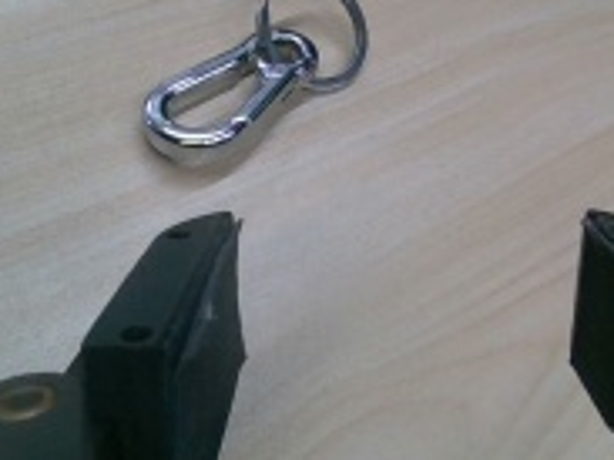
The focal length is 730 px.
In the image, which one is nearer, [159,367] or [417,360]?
[159,367]

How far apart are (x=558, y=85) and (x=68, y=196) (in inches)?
5.50

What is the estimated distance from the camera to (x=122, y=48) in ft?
0.553

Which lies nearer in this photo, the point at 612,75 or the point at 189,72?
the point at 189,72

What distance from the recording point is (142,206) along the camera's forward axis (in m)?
0.152

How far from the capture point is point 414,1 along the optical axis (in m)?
0.207

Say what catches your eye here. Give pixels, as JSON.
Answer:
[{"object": "key ring", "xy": [246, 72]}]

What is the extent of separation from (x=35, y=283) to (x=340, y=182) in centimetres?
7.0

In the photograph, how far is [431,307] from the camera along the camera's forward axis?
0.161 metres

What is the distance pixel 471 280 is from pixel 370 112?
4.9cm

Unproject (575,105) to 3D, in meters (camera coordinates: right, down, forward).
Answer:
(0.078, -0.036, 0.207)

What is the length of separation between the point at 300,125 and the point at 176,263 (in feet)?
0.301

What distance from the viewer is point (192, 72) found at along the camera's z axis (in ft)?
0.540

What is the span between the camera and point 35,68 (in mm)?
159

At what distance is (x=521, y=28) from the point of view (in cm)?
21.6

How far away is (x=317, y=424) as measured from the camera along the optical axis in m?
0.141

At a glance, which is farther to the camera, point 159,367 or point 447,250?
point 447,250

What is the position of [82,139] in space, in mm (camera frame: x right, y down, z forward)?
(-47, -19, 155)
